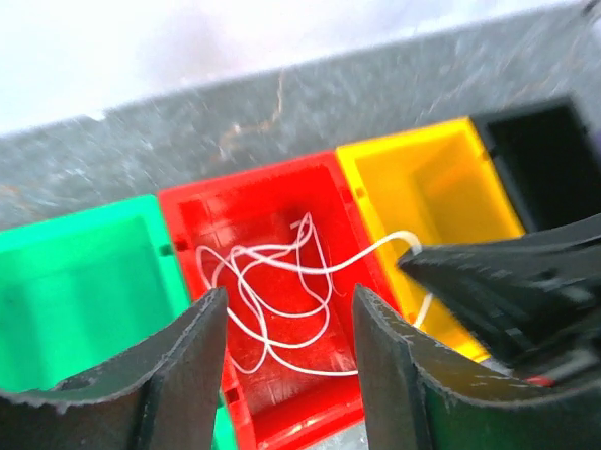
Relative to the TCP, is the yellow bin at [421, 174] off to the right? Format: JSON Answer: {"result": true}
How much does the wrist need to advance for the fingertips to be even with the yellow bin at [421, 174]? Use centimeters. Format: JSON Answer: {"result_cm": 21.6}
